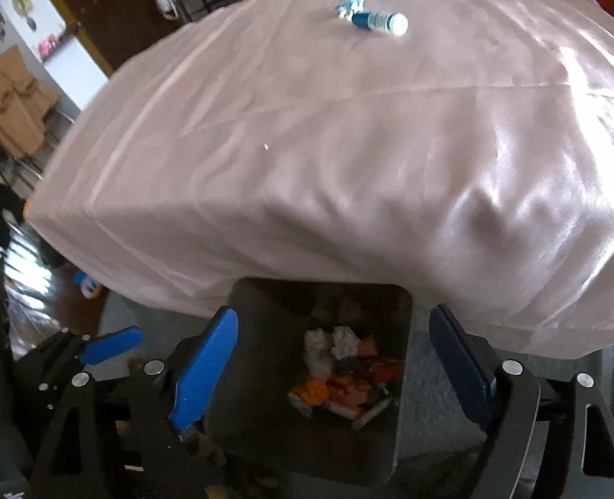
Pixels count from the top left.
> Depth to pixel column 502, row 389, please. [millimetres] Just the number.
61
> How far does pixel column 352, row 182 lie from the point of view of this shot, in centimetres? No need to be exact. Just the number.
12
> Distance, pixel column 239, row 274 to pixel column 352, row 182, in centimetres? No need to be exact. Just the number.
19
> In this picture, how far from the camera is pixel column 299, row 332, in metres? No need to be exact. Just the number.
0.43
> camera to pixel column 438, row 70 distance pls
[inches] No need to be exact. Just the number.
5
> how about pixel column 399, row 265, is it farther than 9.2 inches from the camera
nope
